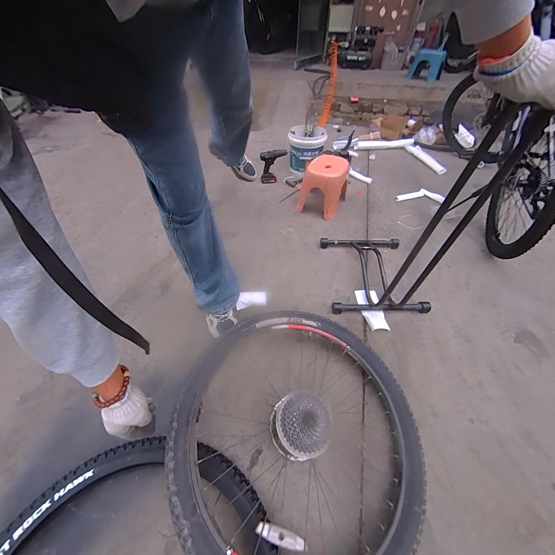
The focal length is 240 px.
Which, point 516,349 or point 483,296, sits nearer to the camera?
point 516,349

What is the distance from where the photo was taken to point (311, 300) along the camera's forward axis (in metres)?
1.01

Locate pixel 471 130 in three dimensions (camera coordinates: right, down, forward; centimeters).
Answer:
(158.1, -119.9, 193.3)

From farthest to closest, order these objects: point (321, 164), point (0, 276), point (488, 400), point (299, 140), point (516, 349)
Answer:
1. point (299, 140)
2. point (321, 164)
3. point (516, 349)
4. point (488, 400)
5. point (0, 276)

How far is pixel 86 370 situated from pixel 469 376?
107.5 centimetres

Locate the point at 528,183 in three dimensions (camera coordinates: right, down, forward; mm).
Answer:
(1111, -416, 1050)

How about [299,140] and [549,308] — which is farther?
[299,140]

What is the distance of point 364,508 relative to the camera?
593 millimetres

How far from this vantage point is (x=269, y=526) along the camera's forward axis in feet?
1.65

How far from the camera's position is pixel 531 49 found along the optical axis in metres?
0.35

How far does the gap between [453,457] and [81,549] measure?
961 millimetres

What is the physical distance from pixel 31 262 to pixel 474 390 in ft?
3.71

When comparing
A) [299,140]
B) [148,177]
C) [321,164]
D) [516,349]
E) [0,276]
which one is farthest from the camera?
[299,140]

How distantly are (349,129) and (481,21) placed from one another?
7.603 feet

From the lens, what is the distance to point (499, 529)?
0.58 metres

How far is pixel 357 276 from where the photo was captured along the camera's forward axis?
1.09m

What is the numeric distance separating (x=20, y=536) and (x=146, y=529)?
0.26 meters

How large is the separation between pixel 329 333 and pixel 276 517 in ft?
1.60

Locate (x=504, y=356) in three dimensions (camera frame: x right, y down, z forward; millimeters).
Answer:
(825, 286, 861)

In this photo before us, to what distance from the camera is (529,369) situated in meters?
0.83

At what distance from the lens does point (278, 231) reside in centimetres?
131.0

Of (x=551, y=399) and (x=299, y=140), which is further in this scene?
(x=299, y=140)

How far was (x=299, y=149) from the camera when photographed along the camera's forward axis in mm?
1621
